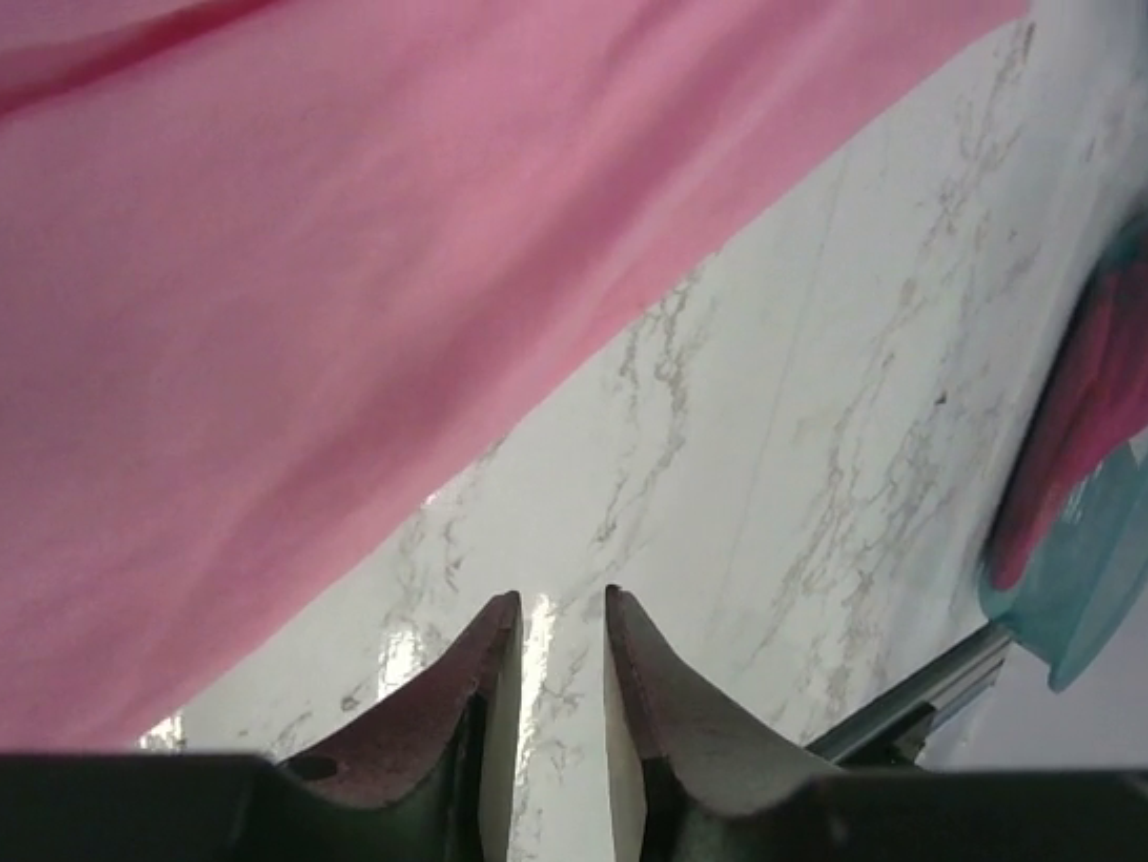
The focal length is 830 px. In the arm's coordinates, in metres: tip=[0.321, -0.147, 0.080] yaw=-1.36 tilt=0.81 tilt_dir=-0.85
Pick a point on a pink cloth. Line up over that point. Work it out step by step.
Pink cloth: pixel (234, 263)
Going straight down, the gripper lands at: (364, 483)
Gap right in the picture ≈ -0.020 m
Gap up in the picture ≈ 0.054 m
Picture right, in the arm's axes = (cos(yaw), sin(yaw)) = (cos(-1.36), sin(-1.36)) = (0.209, -0.978)
Picture up, in the arm's axes = (-sin(yaw), cos(yaw)) = (0.978, 0.209)
Move = gap right · picture right + gap up · picture up = -0.020 · (0.209, -0.978) + 0.054 · (0.978, 0.209) = (0.049, 0.031) m
Target = tip + move = (0.321, -0.147) + (0.049, 0.031) = (0.370, -0.116) m
Distance to move = √(0.049² + 0.031²) = 0.058 m
Lined up to begin with (within 0.02 m)? 0.058 ≥ 0.02, so no
